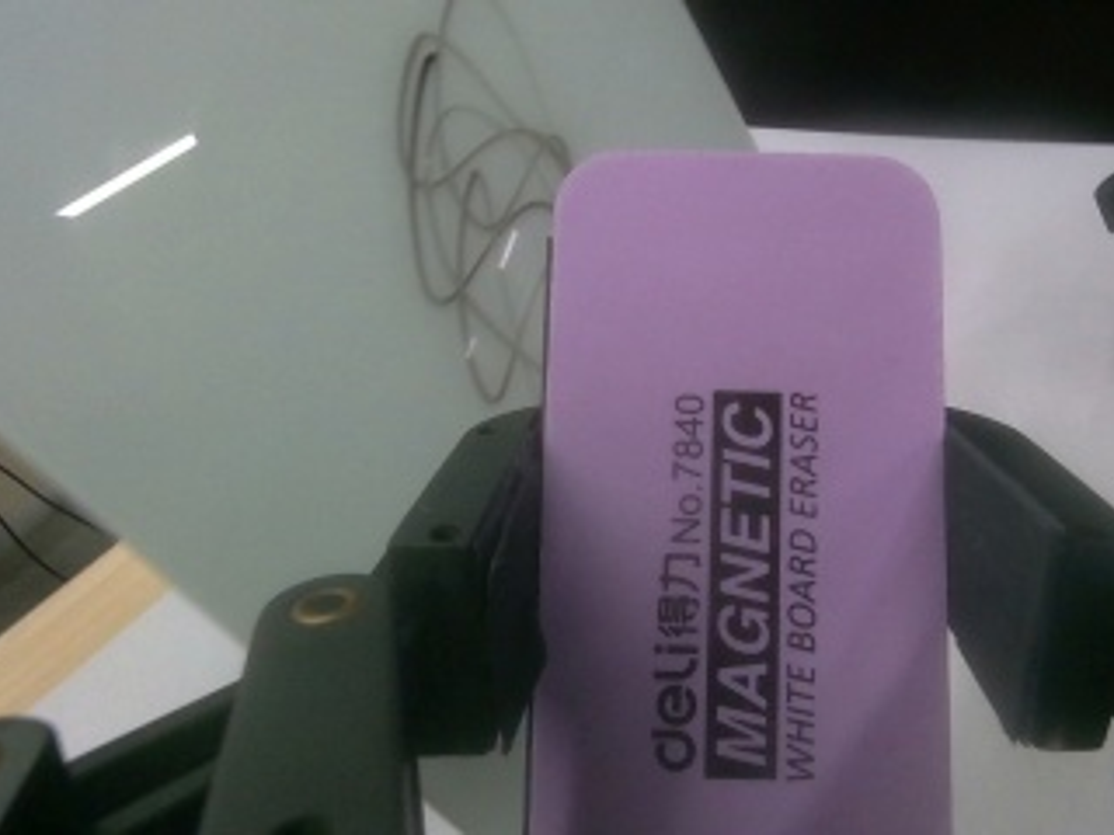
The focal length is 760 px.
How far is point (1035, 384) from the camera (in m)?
0.352
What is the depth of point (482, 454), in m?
0.082
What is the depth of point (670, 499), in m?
0.079
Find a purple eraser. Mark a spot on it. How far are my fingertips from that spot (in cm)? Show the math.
Where the fingertips would meet: pixel (726, 468), depth: about 11.4 cm
Purple eraser: pixel (739, 704), depth: about 7.8 cm
Forward = object depth - fingertip depth = 7.8 - 11.4 = -3.6 cm
Right of the fingertips: about -0.2 cm
Down from the fingertips: about 2.2 cm
Distance = sqrt(forward^2 + right^2 + down^2) = sqrt((-3.6)^2 + (-0.2)^2 + 2.2^2) = 4.2 cm
